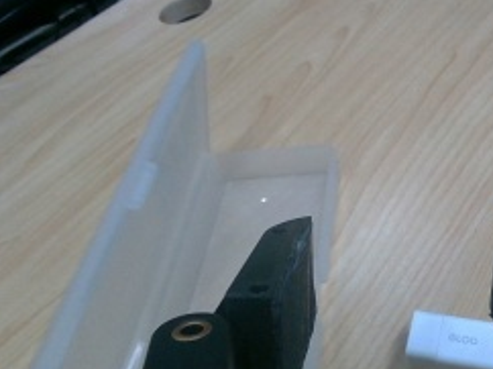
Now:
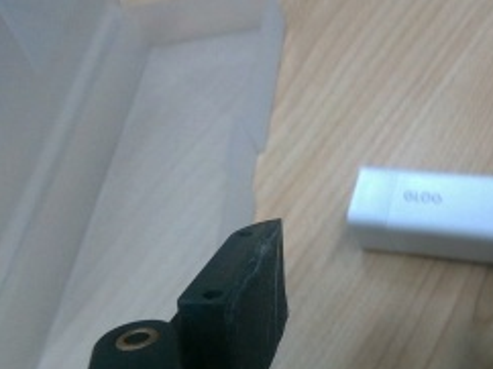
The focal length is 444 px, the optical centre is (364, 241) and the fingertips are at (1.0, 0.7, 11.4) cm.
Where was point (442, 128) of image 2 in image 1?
[469, 271]
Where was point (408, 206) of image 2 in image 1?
[452, 345]
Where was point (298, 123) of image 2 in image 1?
[354, 258]
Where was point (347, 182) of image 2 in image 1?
[395, 314]
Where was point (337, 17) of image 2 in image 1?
[381, 168]
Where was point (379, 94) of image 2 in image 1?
[418, 238]
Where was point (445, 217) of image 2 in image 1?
[481, 355]
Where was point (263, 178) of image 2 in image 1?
[327, 304]
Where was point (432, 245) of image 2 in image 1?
out of view
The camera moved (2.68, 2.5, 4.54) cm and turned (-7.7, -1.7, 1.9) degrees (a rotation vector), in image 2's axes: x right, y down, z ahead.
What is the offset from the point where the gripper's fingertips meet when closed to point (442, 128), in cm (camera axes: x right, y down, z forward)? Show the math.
Match in image 1: (469, 271)
Lens distortion: small
Without the rotation = (469, 271) rotated by (7.7, 1.7, -1.9) degrees = (483, 207)
Shift in y = 207 - 128 = 79 px
Pixels from centre = 207 - 241 = -34 px
Depth = (focal length * move down - pixels from centre * move ahead) / shift = (444 * 2.5 - (-34) * 4.54) / 79 = (1110 - (-154.36)) / 79 = 1264.36 / 79 = 16.0 cm
Right of the camera = (x - centre x) * depth / focal length = (442 - 364) * 16.0 / 444 = 2.8 cm
Down from the camera = (y - centre y) * depth / focal length = (128 - 241) * 16.0 / 444 = -4.1 cm
From the fingertips = (right, down, depth) - fingertips = (2.8, -4.1, 16.0) - (1.0, 0.7, 11.4) = (1.8, -4.8, 4.6) cm
Between the fingers? no
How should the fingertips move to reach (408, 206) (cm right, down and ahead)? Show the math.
Match in image 1: (452, 345)
Lens distortion: small
Without the rotation = (452, 345) rotated by (7.7, 1.7, -1.9) degrees = (466, 281)
Shift in y = 281 - 206 = 75 px
Pixels from centre = 281 - 241 = 40 px
Depth = (focal length * move down - pixels from centre * move ahead) / shift = (444 * 2.5 - 40 * 4.54) / 75 = (1110 - 181.6) / 75 = 928.4 / 75 = 12.4 cm
Right of the camera = (x - centre x) * depth / focal length = (408 - 364) * 12.4 / 444 = 1.2 cm
Down from the camera = (y - centre y) * depth / focal length = (206 - 241) * 12.4 / 444 = -1.0 cm
From the fingertips = (right, down, depth) - fingertips = (1.2, -1.0, 12.4) - (1.0, 0.7, 11.4) = (0.2, -1.7, 1.0) cm
Between the fingers? no
